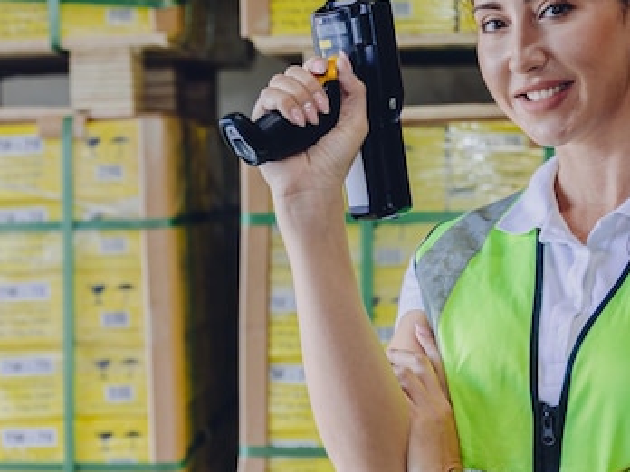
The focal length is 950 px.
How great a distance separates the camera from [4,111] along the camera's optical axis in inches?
115

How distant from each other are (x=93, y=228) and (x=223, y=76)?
1.35m

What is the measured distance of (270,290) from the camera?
2.84 m

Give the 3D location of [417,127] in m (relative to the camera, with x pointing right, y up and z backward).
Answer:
(0.30, 0.31, -2.72)

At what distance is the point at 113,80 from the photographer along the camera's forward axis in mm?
2934

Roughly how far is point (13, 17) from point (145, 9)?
413 millimetres

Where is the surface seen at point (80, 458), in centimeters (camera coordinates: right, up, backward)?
(-72, -68, -294)

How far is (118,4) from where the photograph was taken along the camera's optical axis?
9.41ft

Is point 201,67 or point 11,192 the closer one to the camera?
point 11,192

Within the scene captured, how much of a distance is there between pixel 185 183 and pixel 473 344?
5.75ft

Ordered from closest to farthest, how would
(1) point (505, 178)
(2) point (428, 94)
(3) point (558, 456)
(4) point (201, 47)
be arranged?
(3) point (558, 456) < (1) point (505, 178) < (4) point (201, 47) < (2) point (428, 94)

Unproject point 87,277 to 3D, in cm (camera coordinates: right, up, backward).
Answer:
(-69, -13, -292)

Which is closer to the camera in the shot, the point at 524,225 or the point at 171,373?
the point at 524,225

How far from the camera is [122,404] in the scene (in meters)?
2.93

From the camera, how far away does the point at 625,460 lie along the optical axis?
1.32 m

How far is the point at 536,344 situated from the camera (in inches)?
55.5

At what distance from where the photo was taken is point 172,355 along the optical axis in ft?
9.54

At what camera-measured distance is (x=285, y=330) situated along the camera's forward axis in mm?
2847

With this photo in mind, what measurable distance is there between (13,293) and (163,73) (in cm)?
89

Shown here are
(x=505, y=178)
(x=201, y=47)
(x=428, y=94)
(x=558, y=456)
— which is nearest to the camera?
(x=558, y=456)

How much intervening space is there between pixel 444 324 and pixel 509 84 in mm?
402

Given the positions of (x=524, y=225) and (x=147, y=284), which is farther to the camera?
(x=147, y=284)

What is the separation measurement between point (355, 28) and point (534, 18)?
27 cm
